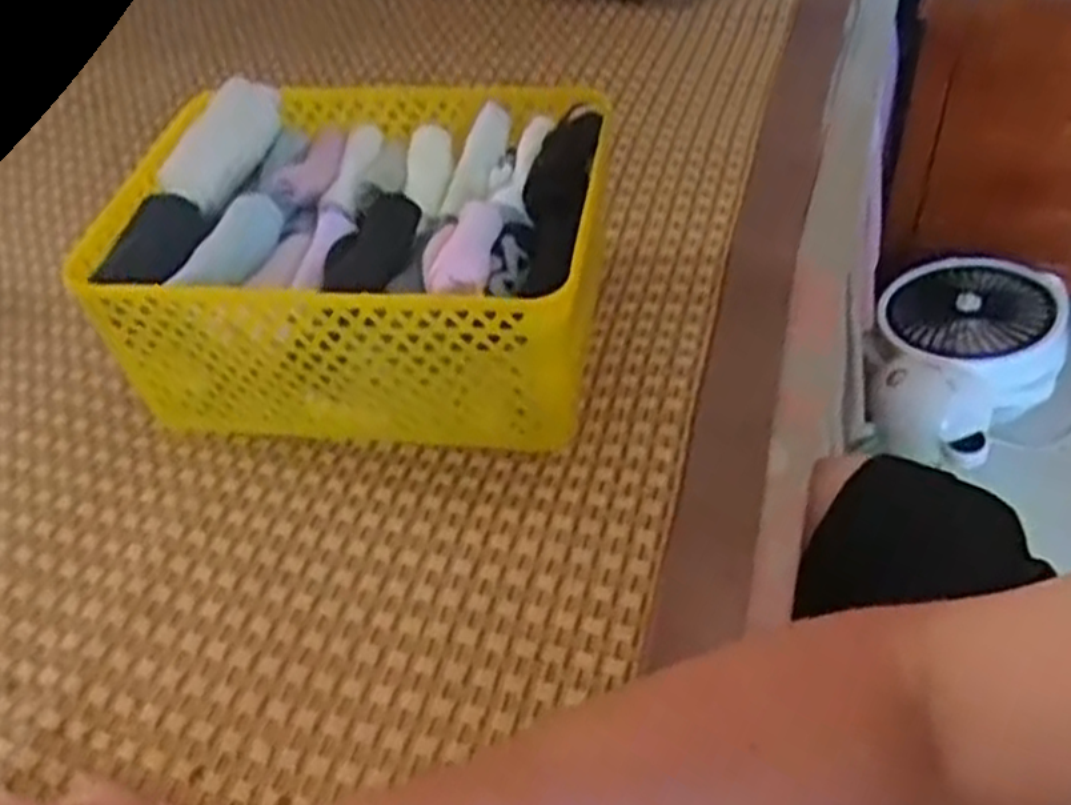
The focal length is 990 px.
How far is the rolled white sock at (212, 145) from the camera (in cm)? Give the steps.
Edges: (267, 85), (183, 197)
Actual size ≈ 8.7 cm
Size in pixels = √((267 − 183)² + (197 − 85)²) = 140 px
Distance from the camera = focal length × actual size ÷ size in pixels = 990 × 8.7 ÷ 140 = 61.5 cm
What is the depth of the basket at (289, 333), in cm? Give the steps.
Edges: (61, 270), (602, 267)
Actual size ≈ 33.0 cm
Size in pixels = √((602 − 61)² + (270 − 267)²) = 541 px
Distance from the camera = focal length × actual size ÷ size in pixels = 990 × 33.0 ÷ 541 = 60.4 cm
